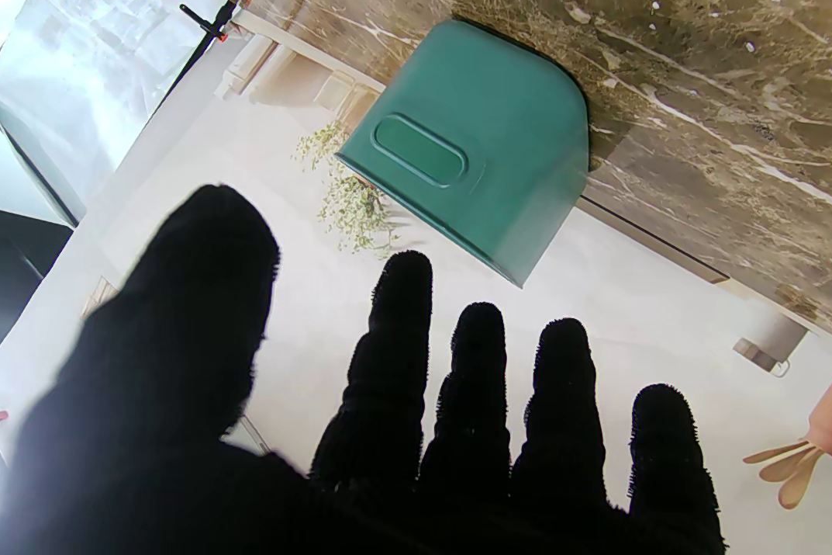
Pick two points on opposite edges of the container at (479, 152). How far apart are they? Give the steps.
Physical size ≈ 14.8 cm
Edge pixels: (426, 223), (544, 55)
Size in pixels = sqrt((544 - 426)^2 + (223 - 55)^2) = 205 px
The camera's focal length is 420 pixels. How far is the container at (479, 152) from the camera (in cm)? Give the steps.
Distance from the camera = focal length * physical size / size in pixels = 420 * 14.8 / 205 = 30.3 cm
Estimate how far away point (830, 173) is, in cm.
22.8
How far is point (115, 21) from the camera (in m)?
2.04
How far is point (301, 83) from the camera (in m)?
0.89
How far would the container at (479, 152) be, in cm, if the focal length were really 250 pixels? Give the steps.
Distance from the camera = focal length * physical size / size in pixels = 250 * 14.8 / 205 = 18.0 cm
